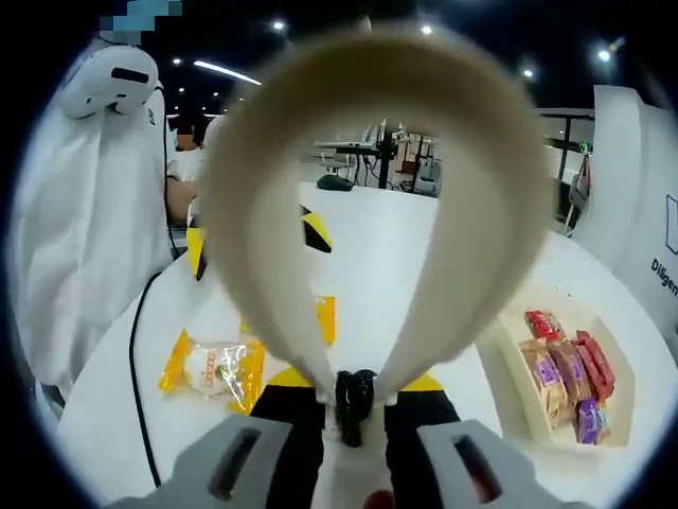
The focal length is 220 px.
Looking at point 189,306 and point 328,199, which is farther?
point 328,199

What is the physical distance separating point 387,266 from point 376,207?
0.242 m

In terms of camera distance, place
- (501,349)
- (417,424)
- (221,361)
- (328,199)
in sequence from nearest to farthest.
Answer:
(417,424) < (221,361) < (501,349) < (328,199)

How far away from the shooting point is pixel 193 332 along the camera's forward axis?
0.142 metres

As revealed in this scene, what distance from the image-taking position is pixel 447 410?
0.064 m

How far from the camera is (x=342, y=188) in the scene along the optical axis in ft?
1.865

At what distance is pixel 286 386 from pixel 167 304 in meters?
0.170

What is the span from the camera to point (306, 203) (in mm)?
449

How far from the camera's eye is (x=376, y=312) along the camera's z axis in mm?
193

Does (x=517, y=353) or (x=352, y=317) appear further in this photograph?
(x=352, y=317)

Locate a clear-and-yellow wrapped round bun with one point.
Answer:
(212,366)

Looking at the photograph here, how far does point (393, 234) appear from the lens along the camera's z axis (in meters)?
0.345

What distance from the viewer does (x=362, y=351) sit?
15.4cm

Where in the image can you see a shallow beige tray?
(620,408)

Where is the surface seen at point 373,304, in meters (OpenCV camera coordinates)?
(0.021, 0.037, 0.201)

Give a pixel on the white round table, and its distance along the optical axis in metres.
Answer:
[371,255], 0.282 metres

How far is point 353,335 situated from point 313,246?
0.107 metres

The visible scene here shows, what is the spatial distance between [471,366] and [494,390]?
0.095 feet

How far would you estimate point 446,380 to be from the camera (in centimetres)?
13.4

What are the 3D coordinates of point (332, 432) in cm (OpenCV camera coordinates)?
(-1.0, 9.4, 9.8)
